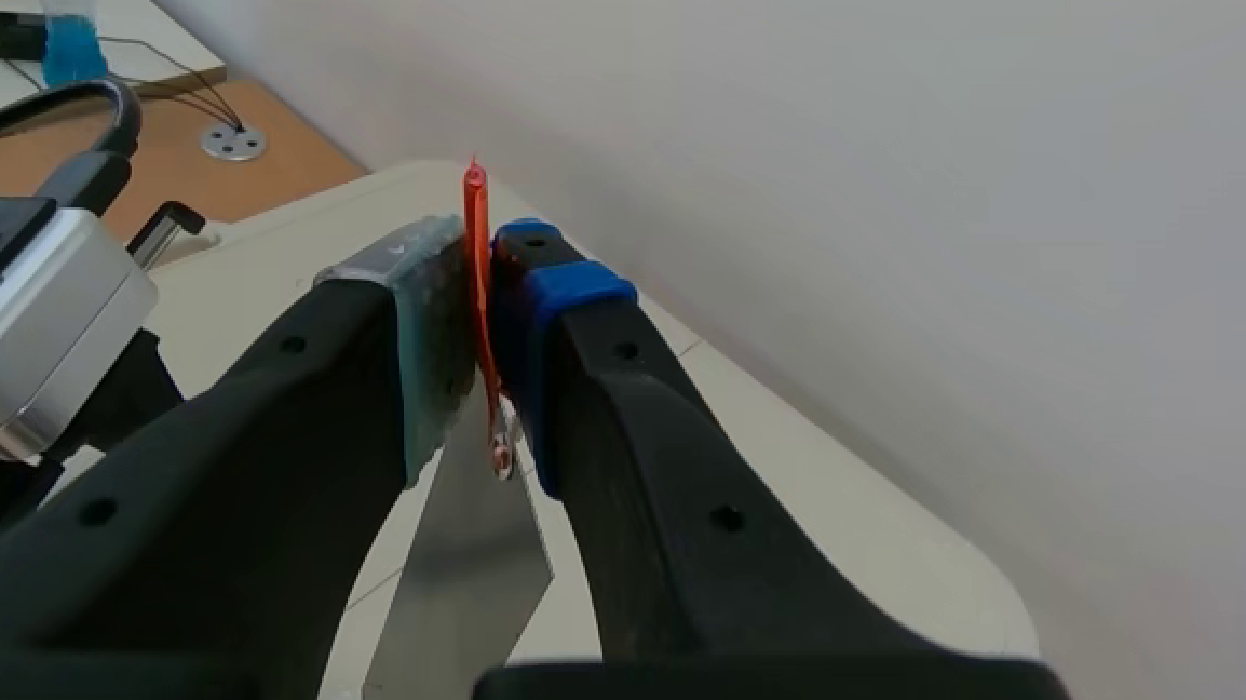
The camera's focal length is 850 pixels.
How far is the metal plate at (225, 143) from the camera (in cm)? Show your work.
Actual span ≈ 7.5 cm
Opposite edges: (201, 138), (265, 149)
Span in the image = sqrt((265 - 201)^2 + (149 - 138)^2) = 65 px
Depth = focal length * actual span / span in the image = 850 * 7.5 / 65 = 98.1 cm
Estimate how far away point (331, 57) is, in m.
1.01
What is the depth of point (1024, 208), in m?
0.58
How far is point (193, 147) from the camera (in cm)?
100.2
